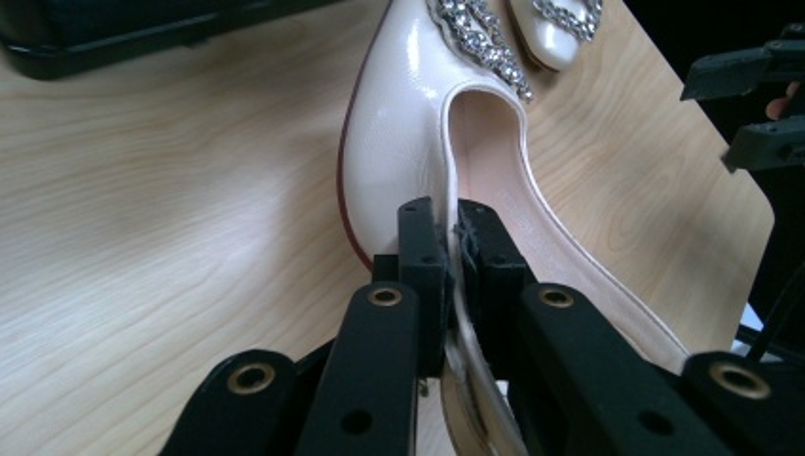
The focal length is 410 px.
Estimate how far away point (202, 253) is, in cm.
16.6
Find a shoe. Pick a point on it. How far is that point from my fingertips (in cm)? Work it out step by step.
Where the fingertips would meet: at (439, 235), depth ≈ 11.2 cm
Shoe: at (555, 23), depth ≈ 29.1 cm
Forward = object depth - fingertip depth = 29.1 - 11.2 = 17.9 cm
Right of the fingertips ≈ 9.8 cm
Down from the fingertips ≈ -14.7 cm
Distance = sqrt(forward^2 + right^2 + down^2) = sqrt(17.9^2 + 9.8^2 + (-14.7)^2) = 25.2 cm
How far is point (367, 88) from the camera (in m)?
0.145
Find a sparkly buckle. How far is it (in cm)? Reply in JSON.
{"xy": [468, 23], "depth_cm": 16.2}
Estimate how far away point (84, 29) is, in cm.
16.1
